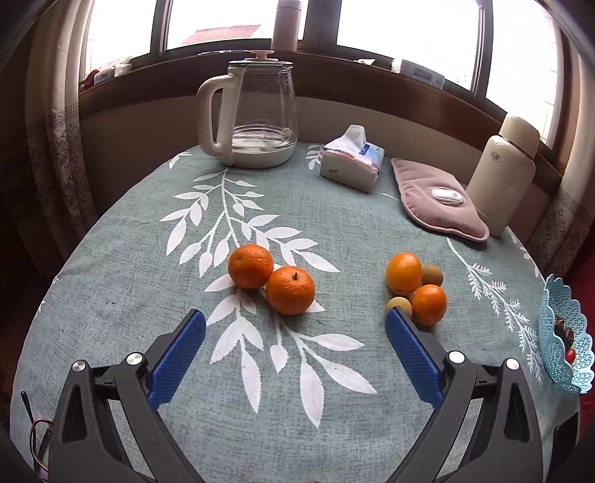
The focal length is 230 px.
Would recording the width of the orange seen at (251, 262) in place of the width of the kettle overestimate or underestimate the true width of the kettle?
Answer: Underestimate
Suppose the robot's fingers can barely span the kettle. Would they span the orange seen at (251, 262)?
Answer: Yes
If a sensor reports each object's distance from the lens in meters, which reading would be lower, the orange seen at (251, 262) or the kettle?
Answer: The orange
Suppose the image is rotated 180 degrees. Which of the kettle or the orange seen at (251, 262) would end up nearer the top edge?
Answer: The orange
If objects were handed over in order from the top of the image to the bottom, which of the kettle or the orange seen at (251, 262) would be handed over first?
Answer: The kettle
